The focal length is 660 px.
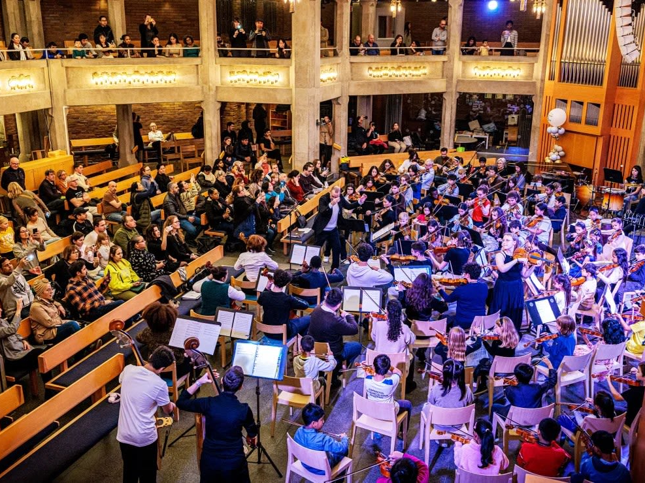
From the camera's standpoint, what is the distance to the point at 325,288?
346 inches

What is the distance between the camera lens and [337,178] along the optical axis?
16.7 meters

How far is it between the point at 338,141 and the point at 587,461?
13.6 m

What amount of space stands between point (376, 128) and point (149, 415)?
18715 millimetres

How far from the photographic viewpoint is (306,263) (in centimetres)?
895

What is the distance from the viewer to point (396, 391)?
7703 millimetres

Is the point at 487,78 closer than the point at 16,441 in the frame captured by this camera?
No

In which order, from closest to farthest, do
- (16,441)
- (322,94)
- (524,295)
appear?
(16,441), (524,295), (322,94)

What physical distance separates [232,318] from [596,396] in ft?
11.7

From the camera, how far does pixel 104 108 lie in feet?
64.6

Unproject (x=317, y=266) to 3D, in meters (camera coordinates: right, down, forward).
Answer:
(-0.06, 0.32, 8.48)

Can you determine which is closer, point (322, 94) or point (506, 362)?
point (506, 362)

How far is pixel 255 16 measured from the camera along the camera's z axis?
20.5 meters

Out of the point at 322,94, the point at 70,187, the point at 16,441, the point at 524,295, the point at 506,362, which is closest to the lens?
the point at 16,441

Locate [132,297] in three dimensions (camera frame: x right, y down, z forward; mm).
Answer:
(-2390, 710, 8332)

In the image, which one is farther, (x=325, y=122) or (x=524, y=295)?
(x=325, y=122)

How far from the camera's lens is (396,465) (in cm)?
441

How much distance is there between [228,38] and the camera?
66.5 ft

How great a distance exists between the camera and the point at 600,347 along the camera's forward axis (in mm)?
6845

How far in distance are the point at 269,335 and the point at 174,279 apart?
1907 mm

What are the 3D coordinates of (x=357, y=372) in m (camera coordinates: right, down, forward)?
(0.39, 1.46, 7.41)

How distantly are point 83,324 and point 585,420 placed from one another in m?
5.57

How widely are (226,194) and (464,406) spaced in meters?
8.03
